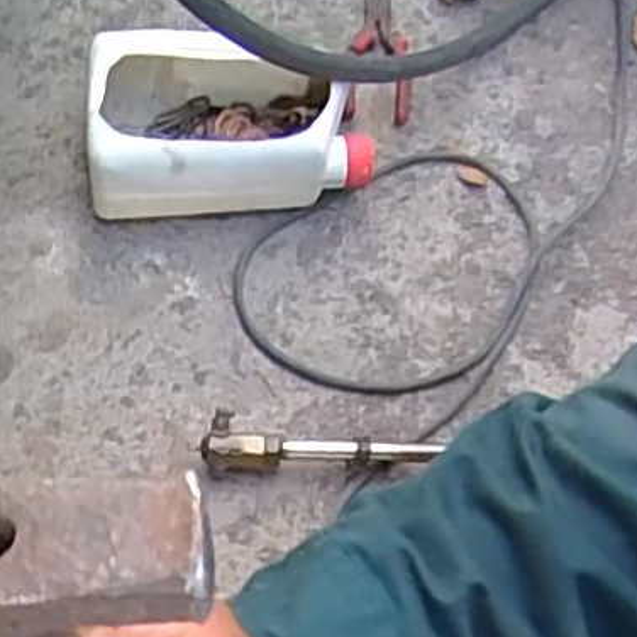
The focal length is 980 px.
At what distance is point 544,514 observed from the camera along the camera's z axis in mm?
358

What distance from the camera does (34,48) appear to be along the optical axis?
914 millimetres

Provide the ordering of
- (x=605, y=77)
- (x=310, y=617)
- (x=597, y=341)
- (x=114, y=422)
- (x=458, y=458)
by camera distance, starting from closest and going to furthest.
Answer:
(x=310, y=617) → (x=458, y=458) → (x=114, y=422) → (x=597, y=341) → (x=605, y=77)

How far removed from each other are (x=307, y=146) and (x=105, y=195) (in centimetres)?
16.5

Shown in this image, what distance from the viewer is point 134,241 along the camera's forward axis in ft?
2.639

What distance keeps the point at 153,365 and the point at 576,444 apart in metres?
0.430

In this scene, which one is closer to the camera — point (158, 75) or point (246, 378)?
point (246, 378)

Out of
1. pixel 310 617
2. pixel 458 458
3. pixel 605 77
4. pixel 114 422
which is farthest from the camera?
pixel 605 77

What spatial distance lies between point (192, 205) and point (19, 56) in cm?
26.7

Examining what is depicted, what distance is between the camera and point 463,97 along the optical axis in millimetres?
917

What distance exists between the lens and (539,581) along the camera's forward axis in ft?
1.167

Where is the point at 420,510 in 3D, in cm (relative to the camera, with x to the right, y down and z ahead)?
(3.6, 6.9, 37.2)

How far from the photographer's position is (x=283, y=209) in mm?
830

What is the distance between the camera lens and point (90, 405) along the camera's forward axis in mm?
726

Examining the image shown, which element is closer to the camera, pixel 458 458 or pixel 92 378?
pixel 458 458

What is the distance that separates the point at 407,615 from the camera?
34.7 centimetres

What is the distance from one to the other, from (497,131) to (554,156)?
5.5 cm

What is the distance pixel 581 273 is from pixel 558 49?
25.8cm

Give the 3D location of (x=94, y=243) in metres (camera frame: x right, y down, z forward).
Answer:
(-0.188, -0.063, 0.798)

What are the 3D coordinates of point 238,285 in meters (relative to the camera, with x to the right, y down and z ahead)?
(-0.066, -0.027, 0.796)

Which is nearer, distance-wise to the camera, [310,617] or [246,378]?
[310,617]

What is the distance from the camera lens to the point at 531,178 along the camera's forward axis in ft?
2.870

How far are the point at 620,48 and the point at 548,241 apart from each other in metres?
0.262
